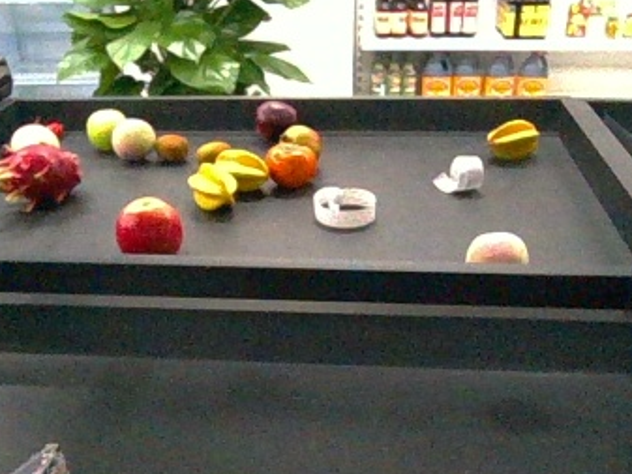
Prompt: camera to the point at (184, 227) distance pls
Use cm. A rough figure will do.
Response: 116 cm

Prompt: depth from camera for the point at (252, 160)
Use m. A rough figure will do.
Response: 1.29 m

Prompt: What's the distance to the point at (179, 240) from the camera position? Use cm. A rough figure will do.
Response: 107 cm

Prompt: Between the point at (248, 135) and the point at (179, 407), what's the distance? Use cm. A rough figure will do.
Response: 87 cm

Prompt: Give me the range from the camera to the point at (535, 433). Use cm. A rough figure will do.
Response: 73 cm

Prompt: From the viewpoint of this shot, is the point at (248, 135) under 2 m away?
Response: yep

